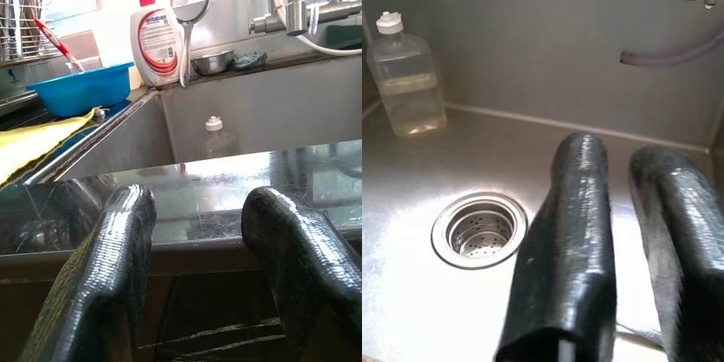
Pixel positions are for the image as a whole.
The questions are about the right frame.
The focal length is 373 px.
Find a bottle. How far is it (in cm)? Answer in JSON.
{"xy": [407, 71], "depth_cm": 47.4}
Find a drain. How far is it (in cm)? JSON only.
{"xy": [479, 230], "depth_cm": 43.2}
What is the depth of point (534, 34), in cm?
46.7
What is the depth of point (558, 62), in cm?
48.2
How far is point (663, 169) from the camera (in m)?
0.077
